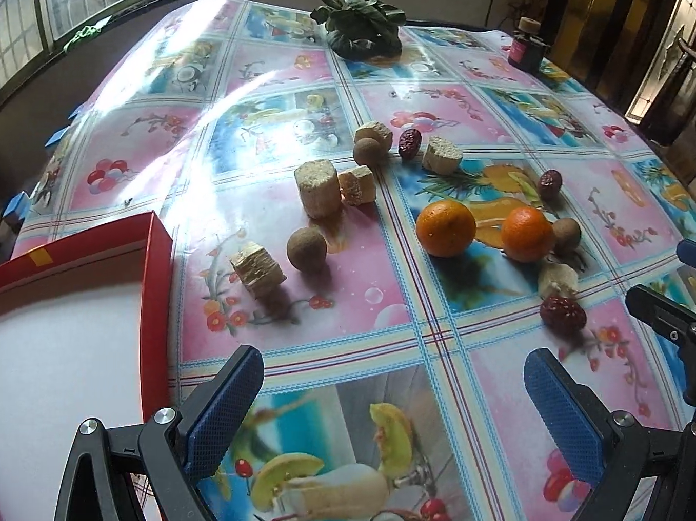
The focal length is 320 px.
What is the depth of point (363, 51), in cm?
36.1
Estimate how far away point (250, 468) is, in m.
0.113
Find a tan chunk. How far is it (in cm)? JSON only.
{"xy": [316, 177], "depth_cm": 18.1}
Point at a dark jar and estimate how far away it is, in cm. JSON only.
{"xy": [527, 52], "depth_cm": 39.2}
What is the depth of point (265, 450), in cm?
11.9
